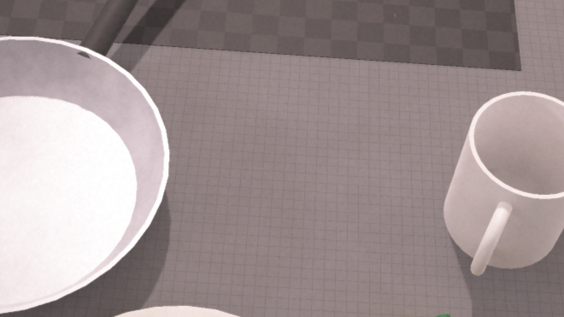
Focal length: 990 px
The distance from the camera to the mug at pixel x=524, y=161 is 30.1 inches.
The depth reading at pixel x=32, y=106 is 31.4 inches.
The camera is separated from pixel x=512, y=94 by 27.6 inches.
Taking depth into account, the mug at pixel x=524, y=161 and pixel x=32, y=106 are 15.5 inches apart.
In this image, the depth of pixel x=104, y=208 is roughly 29.4 inches.
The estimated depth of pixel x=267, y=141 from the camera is 31.2 inches.
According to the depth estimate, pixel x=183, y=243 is 29.0 inches from the camera.
